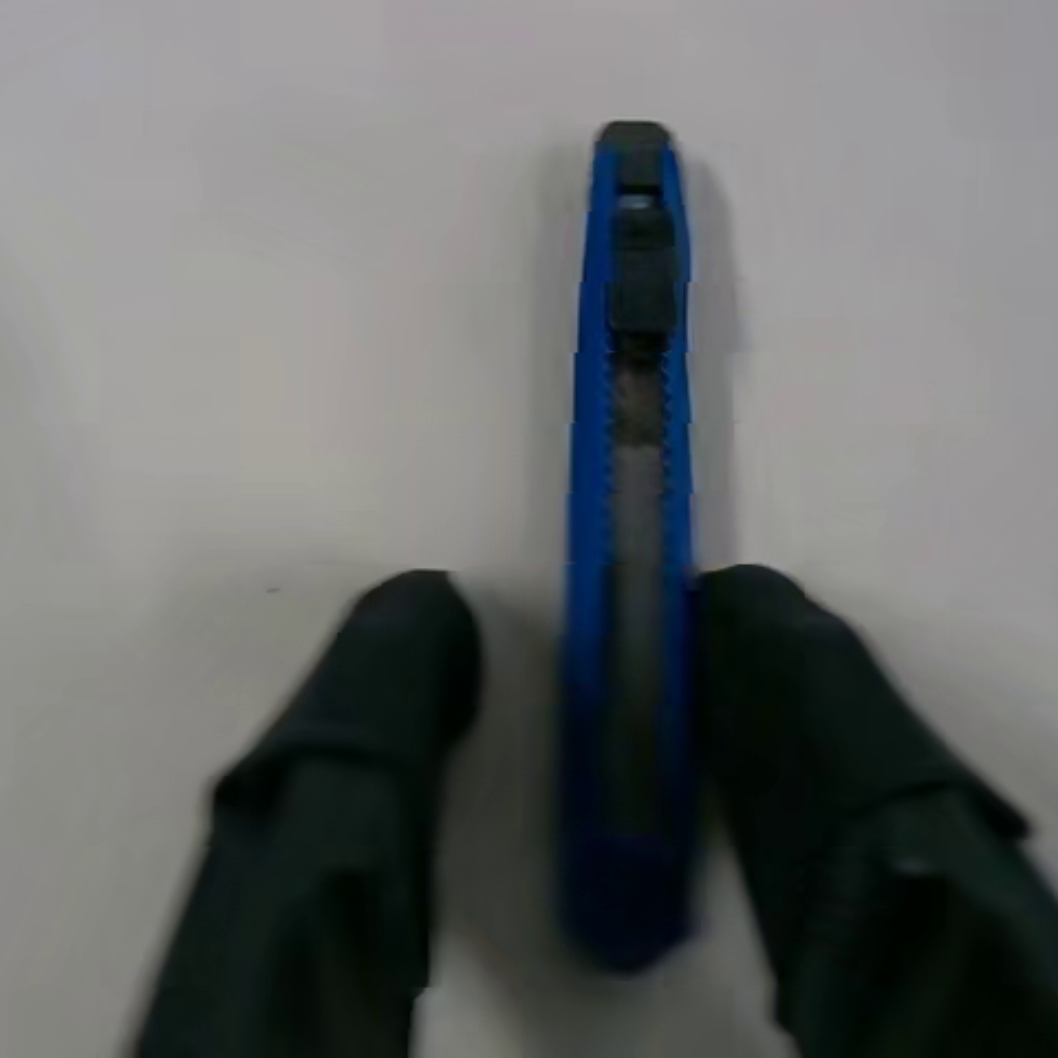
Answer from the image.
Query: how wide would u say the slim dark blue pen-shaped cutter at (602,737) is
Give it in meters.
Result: 0.015 meters
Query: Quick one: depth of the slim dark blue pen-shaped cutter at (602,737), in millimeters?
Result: 96 millimeters
